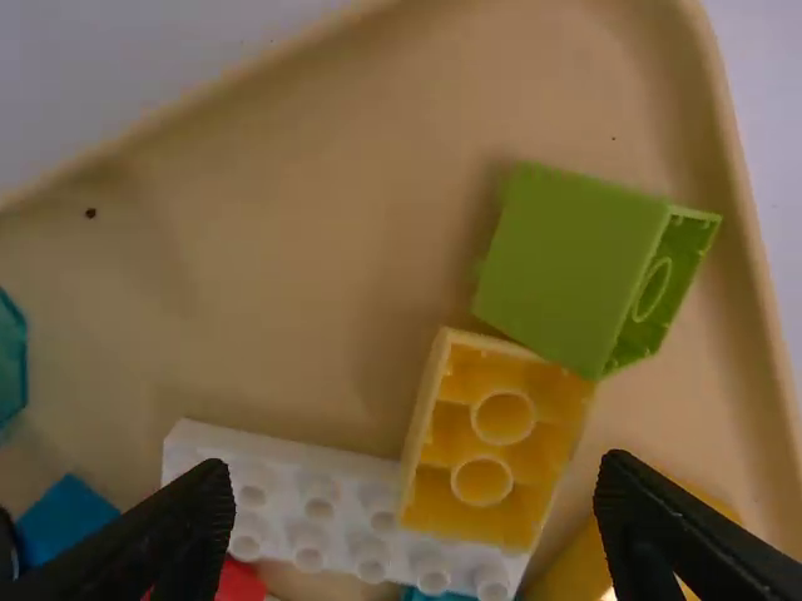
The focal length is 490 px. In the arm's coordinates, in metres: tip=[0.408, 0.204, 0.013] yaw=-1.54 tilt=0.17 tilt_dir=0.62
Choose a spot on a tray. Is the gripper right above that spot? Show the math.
Tray: at (313, 227)
Where the gripper would land: (419, 443)
Gap right in the image ≈ -0.026 m
Gap up in the image ≈ 0.045 m
Image right, in the arm's axes = (cos(yaw), sin(yaw)) = (cos(-1.54), sin(-1.54)) = (0.031, -1.000)
Image up, in the arm's axes = (-sin(yaw), cos(yaw)) = (1.000, 0.031)
Move = gap right · image right + gap up · image up = -0.026 · (0.031, -1.000) + 0.045 · (1.000, 0.031) = (0.044, 0.027) m
New position = tip + move = (0.408, 0.204) + (0.044, 0.027) = (0.452, 0.231) m
Distance to move = √(0.044² + 0.027²) = 0.052 m
Lined up (within 0.02 m)? 0.052 ≥ 0.02, so no
